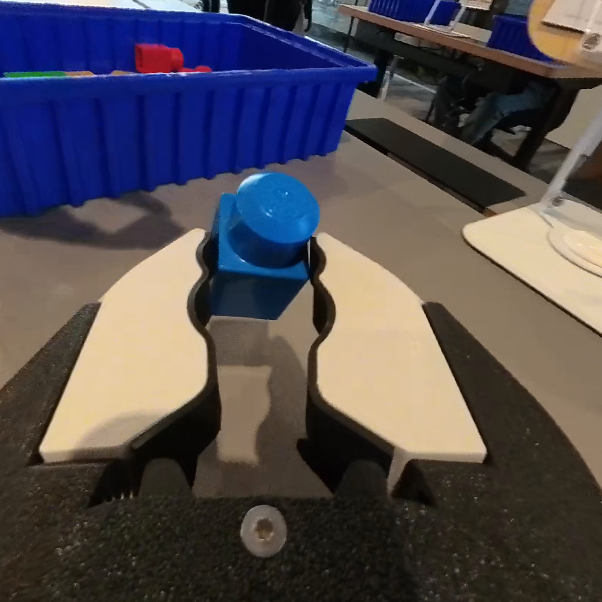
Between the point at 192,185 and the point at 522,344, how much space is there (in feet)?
0.988

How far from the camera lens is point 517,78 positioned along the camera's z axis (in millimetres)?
1522

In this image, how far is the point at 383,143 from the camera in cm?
52.8

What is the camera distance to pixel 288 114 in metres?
0.381

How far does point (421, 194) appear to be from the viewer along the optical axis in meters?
0.437

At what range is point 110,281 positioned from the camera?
24.8 cm

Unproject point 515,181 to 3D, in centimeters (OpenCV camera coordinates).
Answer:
(27.6, -16.2, 51.9)

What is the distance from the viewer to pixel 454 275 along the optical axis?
13.27 inches

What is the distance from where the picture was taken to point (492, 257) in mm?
363

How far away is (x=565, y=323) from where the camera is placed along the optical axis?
0.321 metres

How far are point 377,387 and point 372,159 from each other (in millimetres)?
462

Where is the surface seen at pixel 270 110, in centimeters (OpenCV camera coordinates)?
(-3.2, -19.0, 36.0)

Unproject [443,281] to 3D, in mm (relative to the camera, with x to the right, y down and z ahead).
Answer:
(114, -20, 327)

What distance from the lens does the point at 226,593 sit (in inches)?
1.82
